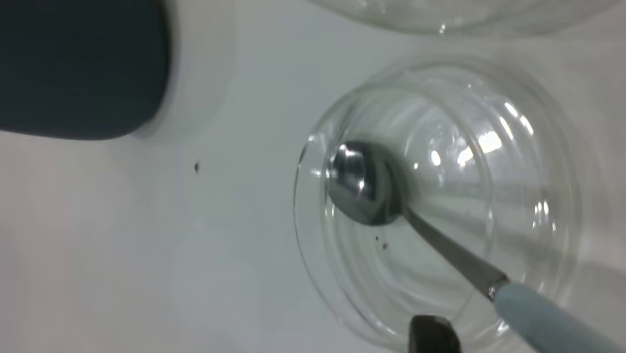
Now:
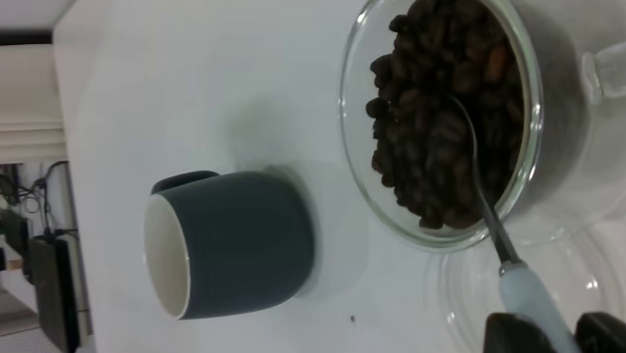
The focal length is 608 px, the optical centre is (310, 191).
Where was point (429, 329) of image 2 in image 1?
[281, 187]
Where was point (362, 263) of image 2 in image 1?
[220, 96]
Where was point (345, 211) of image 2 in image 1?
[212, 24]
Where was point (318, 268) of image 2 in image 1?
[168, 100]
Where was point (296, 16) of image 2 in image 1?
out of view
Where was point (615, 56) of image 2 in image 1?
out of view
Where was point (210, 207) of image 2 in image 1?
out of view
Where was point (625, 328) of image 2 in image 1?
on the gripper
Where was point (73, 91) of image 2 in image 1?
out of view
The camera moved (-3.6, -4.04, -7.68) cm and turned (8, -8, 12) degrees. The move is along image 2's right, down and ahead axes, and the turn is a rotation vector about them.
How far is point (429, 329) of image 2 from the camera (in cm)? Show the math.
Same point in image 1: (281, 187)
Lens distortion: small
With the camera's turn undone = (281, 187) rotated by (-8, 8, -12) degrees = (374, 269)
Disparity in y = 269 - 329 = -60 px
Pixels from centre = 269 - 191 = 78 px
Depth = (focal length * move down - pixels from centre * move ahead) / disparity = (608 * (-4.04) - 78 * (-7.68)) / (-60) = (-2456.32 - (-599.04)) / (-60) = -1857.28 / (-60) = 31.0 cm
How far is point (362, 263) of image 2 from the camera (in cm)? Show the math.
Same point in image 1: (220, 96)
Lens distortion: small
With the camera's turn undone = (220, 96) rotated by (-8, 8, -12) degrees = (297, 193)
Disparity in y = 193 - 263 = -70 px
Pixels from centre = 193 - 191 = 2 px
Depth = (focal length * move down - pixels from centre * move ahead) / disparity = (608 * (-4.04) - 2 * (-7.68)) / (-70) = (-2456.32 - (-15.36)) / (-70) = -2440.96 / (-70) = 34.9 cm
